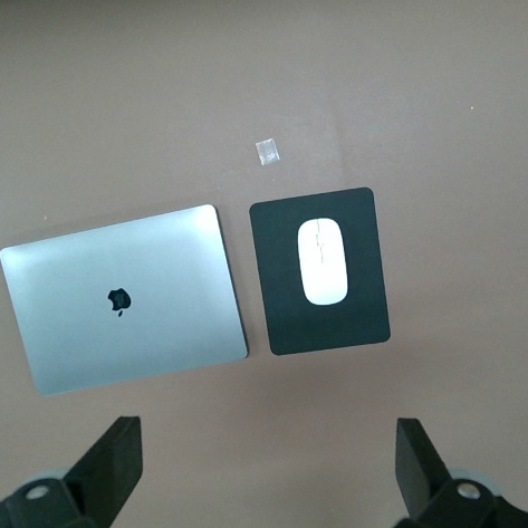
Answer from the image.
In the approach direction, what's the distance between the fingertips and the mouse in centimetres?
=> About 41.1 cm
sideways offset the mouse vs gripper
In centimetres, please.
=> 4.2 cm right
